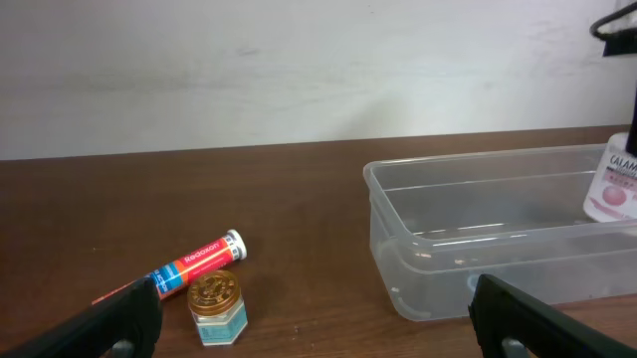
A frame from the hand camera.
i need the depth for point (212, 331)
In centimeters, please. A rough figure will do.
approximately 25 centimeters
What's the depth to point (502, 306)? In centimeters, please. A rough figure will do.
approximately 8 centimeters
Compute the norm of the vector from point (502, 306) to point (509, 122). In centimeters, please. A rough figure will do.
approximately 69 centimeters
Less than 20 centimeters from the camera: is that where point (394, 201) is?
no
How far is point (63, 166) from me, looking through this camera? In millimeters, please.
approximately 557 millimeters
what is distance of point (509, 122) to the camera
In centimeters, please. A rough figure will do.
approximately 66 centimeters
